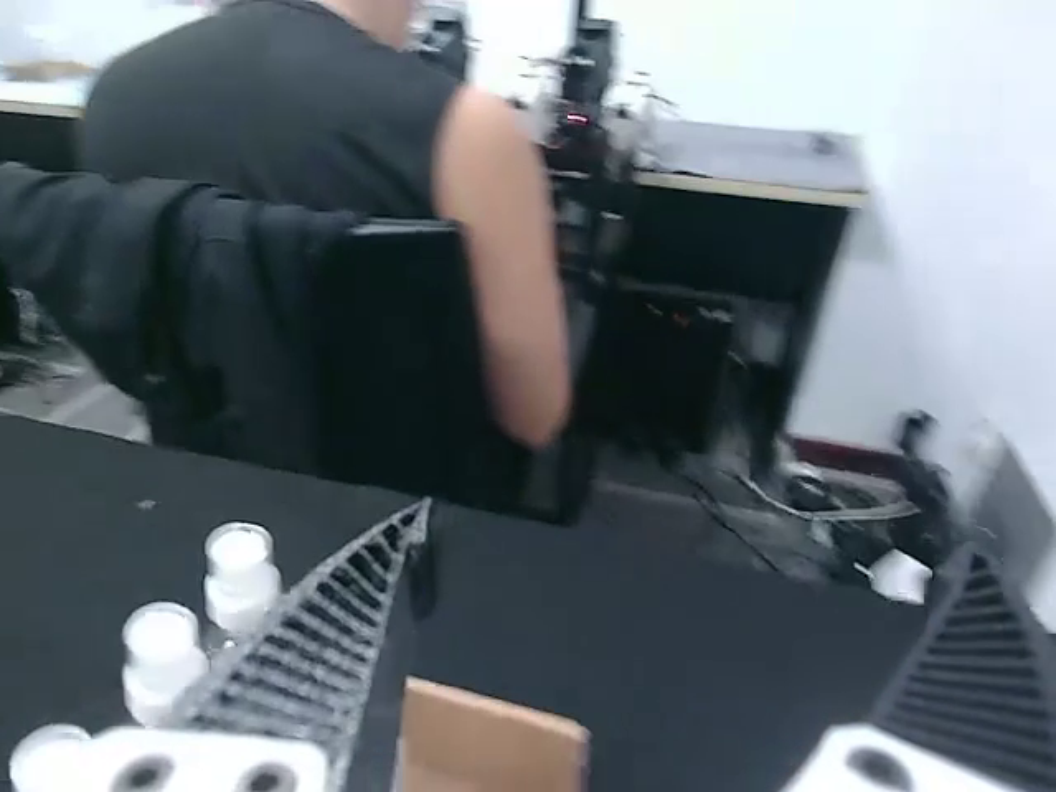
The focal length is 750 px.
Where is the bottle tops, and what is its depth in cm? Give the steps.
Pixel: (240, 570)
Opposite edges: (205, 579), (281, 579)
Apparent size = 281 - 205 = 76 px
Physical size: about 2.6 cm
Distance from the camera = focal length * physical size / apparent size = 750 * 2.6 / 76 = 25.7 cm
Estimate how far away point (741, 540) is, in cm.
145.9
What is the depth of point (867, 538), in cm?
128.5
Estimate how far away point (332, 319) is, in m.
0.592
